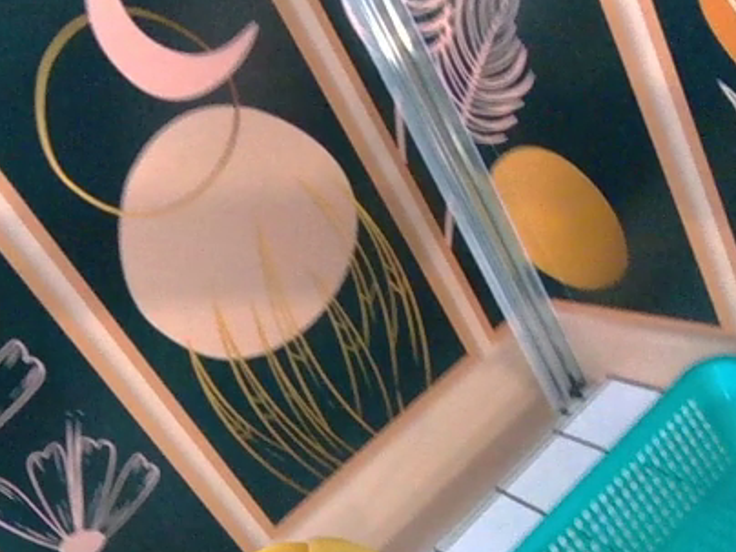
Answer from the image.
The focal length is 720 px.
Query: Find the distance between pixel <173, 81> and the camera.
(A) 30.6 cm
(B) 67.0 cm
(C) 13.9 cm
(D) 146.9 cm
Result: B
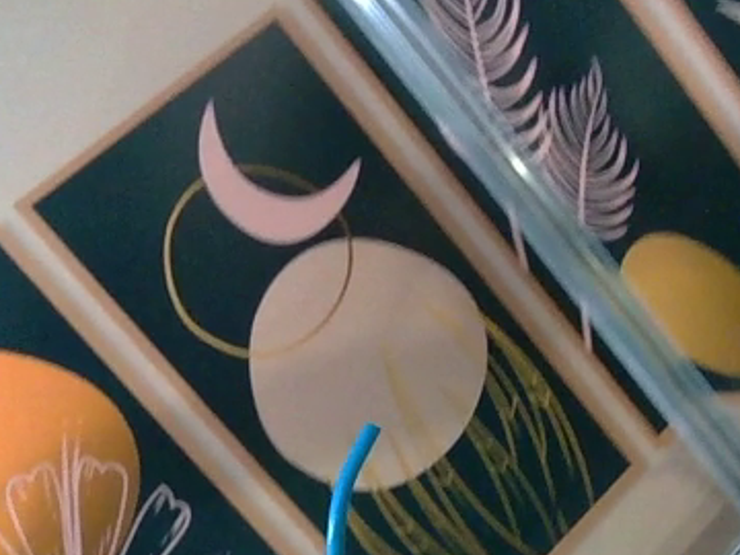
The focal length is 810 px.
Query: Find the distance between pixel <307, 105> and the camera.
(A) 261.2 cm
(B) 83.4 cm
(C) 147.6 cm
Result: B
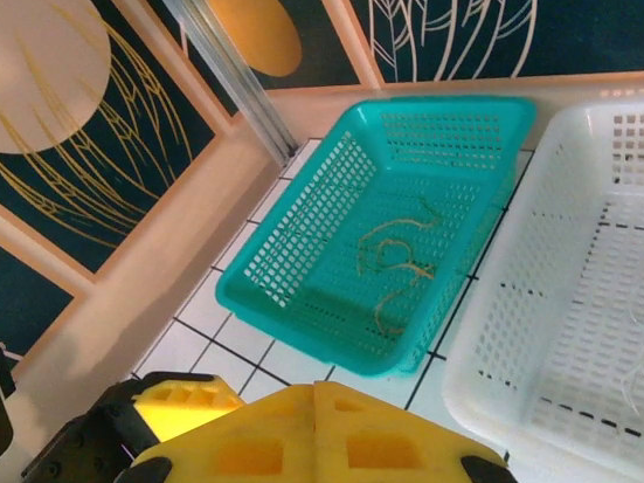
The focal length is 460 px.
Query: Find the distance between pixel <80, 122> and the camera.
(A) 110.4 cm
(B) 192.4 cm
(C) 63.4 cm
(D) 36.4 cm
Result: C
